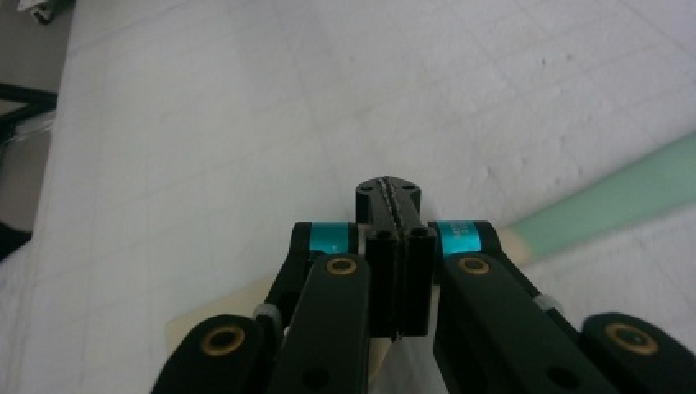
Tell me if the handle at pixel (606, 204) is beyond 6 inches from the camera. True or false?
False
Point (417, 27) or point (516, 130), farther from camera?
point (417, 27)
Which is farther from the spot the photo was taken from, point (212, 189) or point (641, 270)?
point (212, 189)
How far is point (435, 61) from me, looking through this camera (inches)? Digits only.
5.6
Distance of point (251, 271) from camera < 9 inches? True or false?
True
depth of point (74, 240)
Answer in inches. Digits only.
5.4
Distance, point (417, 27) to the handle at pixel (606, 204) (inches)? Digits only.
4.0
